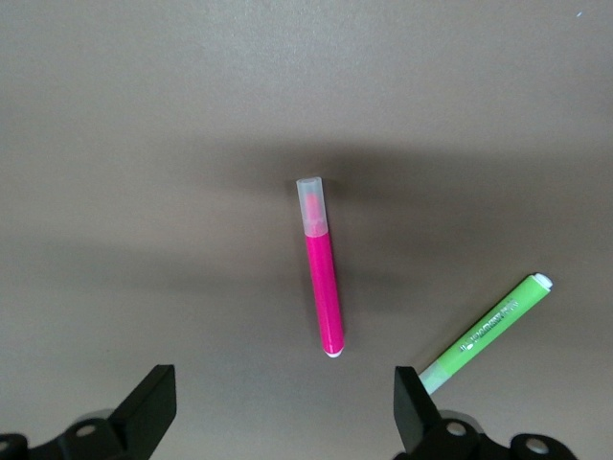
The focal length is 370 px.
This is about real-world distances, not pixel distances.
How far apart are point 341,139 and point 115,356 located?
23.9 cm

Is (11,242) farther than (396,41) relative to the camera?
Yes

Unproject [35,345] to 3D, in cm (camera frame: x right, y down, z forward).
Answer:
(-21.3, 8.7, 28.7)

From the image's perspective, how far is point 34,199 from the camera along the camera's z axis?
241 mm

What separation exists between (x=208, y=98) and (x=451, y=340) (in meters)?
0.235

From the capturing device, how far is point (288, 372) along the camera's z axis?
290mm

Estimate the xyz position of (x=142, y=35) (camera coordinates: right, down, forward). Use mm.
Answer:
(-92, -109, 203)

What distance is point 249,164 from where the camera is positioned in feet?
0.750

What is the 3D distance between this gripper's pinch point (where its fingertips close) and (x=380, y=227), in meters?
0.117

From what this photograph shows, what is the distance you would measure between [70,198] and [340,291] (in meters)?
0.190

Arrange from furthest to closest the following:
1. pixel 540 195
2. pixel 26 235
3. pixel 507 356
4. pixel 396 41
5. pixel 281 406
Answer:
pixel 281 406 > pixel 507 356 > pixel 26 235 > pixel 540 195 > pixel 396 41

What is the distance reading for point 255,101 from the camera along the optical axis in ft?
0.704

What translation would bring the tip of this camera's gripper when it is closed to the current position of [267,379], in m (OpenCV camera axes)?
(-0.023, 0.053, 0.129)

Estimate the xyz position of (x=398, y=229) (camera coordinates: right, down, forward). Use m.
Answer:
(0.058, -0.003, 0.242)

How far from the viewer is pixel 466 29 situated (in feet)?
0.647

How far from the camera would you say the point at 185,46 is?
205mm

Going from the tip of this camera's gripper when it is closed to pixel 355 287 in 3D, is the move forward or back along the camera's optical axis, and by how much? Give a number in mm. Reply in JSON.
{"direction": "forward", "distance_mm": 95}

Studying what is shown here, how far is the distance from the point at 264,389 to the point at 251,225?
0.461ft

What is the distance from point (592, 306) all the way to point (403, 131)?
186 mm

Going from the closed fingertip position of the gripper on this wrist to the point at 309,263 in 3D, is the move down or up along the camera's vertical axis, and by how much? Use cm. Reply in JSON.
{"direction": "up", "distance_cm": 4.3}

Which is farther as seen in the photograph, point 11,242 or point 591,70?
point 11,242

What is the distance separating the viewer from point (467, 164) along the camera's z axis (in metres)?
0.225

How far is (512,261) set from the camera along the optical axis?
248 millimetres

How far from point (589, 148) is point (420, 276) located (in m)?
0.126

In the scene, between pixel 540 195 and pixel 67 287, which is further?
pixel 67 287

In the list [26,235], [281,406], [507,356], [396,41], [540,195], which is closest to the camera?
[396,41]

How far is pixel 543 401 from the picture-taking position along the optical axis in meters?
0.293
